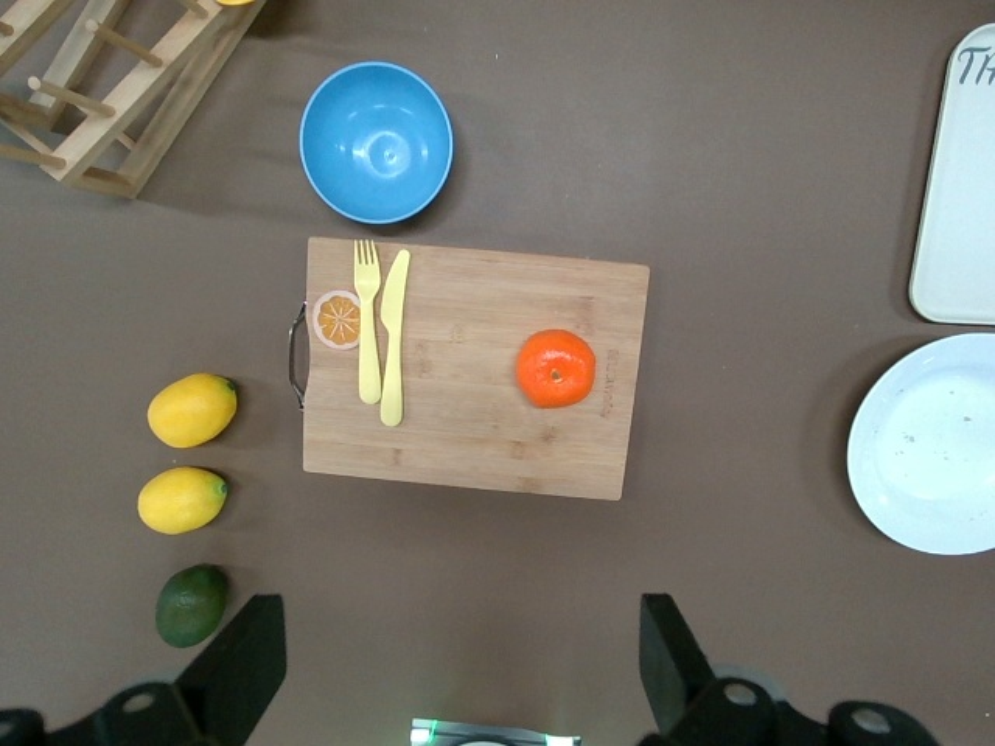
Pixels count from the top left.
On the image's horizontal axis, does the white plate @ <921, 454> fall left or right of the orange @ <554, 369>? Right
Given a maximum jaw aperture of 0.16 metres, is the orange @ <554, 369> narrow enough to be grasped between the jaws? Yes or no? Yes
